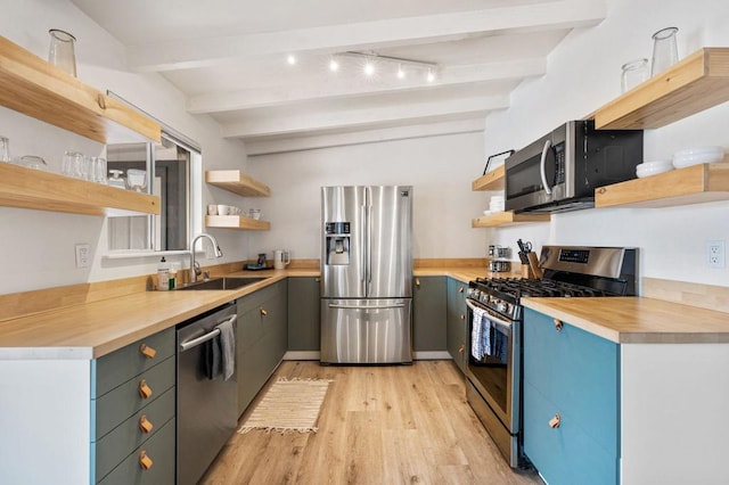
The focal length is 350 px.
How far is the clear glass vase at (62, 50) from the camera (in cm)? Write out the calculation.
Opposite edges: (49, 29), (76, 77)
Real size ~ 22.5 cm
Apparent size = sqrt((76 - 49)**2 + (77 - 29)**2) = 55 px
Distance = focal length * real size / apparent size = 350 * 22.5 / 55 = 143.2 cm
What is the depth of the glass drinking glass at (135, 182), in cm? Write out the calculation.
Opposite edges: (137, 169), (137, 191)
Real size ~ 11.6 cm
Apparent size = 191 - 169 = 22 px
Distance = focal length * real size / apparent size = 350 * 11.6 / 22 = 184.5 cm
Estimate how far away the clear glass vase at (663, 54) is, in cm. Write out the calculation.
Opposite edges: (664, 27), (664, 71)
Real size ~ 18.7 cm
Apparent size = 71 - 27 = 44 px
Distance = focal length * real size / apparent size = 350 * 18.7 / 44 = 148.8 cm
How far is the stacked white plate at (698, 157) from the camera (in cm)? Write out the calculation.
Opposite edges: (672, 160), (725, 152)
Real size ~ 18.8 cm
Apparent size = sqrt((725 - 672)**2 + (160 - 152)**2) = 54 px
Distance = focal length * real size / apparent size = 350 * 18.8 / 54 = 121.9 cm
